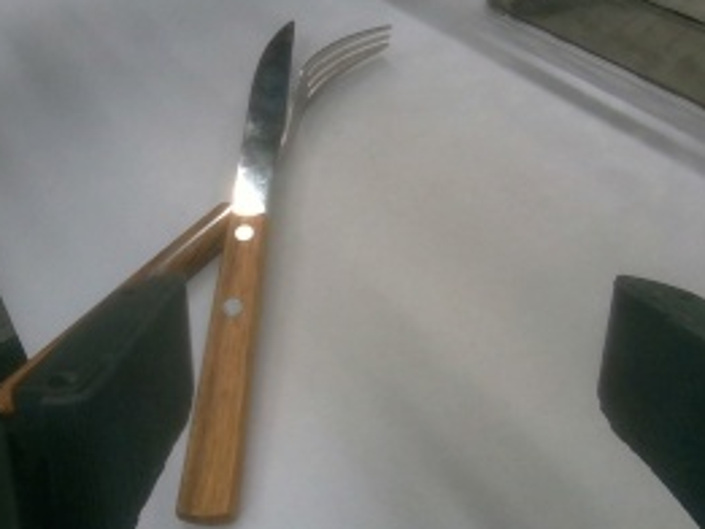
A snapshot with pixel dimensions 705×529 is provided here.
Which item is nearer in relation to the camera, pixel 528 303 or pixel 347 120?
pixel 528 303

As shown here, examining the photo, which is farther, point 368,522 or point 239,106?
point 239,106

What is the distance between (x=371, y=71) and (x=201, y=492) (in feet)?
0.60

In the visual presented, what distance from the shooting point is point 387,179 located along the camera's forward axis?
219 millimetres

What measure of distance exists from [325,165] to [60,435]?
0.18 meters

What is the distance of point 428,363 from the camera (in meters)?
0.18

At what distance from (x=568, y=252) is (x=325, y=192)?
0.09m

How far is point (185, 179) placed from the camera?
0.776 ft

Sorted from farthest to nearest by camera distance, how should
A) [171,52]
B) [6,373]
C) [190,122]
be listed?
1. [6,373]
2. [171,52]
3. [190,122]

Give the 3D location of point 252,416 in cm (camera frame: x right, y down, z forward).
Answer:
(-3.0, 4.6, 17.6)

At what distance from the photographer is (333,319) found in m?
0.19

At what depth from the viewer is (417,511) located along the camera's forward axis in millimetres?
154

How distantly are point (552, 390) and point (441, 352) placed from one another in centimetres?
3.3

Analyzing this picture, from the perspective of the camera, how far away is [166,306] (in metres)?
0.08

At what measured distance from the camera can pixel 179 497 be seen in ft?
0.51

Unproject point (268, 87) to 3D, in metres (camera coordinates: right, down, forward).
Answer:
(-0.034, -0.071, 0.234)

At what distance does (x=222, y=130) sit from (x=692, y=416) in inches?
8.36

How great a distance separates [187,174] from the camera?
23.8 cm

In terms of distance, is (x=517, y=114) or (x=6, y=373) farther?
(x=6, y=373)

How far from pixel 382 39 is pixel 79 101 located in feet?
0.48

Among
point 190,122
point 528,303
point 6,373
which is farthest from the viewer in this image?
point 6,373

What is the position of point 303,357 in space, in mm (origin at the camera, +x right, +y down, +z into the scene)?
(-15, 29, 184)

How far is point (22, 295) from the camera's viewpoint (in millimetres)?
218
